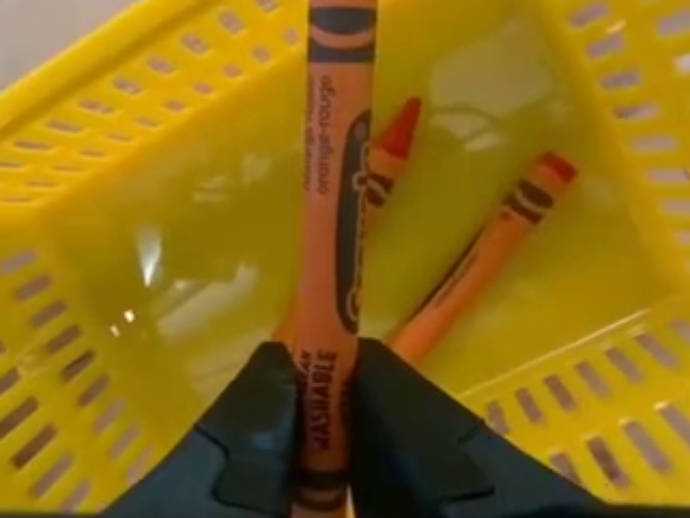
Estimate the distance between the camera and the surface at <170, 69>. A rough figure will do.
12 cm.

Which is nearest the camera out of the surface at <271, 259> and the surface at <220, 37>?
The surface at <220, 37>.

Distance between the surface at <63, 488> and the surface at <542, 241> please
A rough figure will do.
12 cm.

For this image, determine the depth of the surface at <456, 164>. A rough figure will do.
16 cm.

